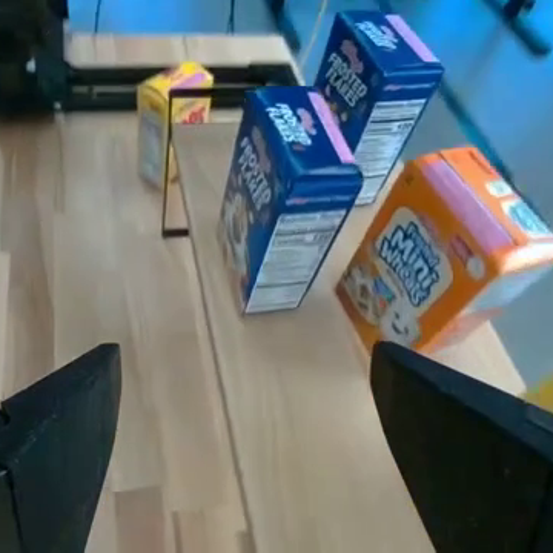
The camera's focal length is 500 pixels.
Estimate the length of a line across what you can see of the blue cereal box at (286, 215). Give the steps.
Real size ~ 13.4 cm
Endpoints: (266, 310), (314, 90)
Size in pixels = sqrt((314 - 266)**2 + (310 - 90)**2) = 225 px
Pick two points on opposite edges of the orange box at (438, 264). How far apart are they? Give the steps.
Real size ~ 8.1 cm
Endpoints: (385, 198), (484, 320)
Size in pixels = sqrt((484 - 385)**2 + (320 - 198)**2) = 157 px
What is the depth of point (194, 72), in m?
0.51
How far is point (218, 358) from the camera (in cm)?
30.8
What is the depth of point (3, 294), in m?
0.49
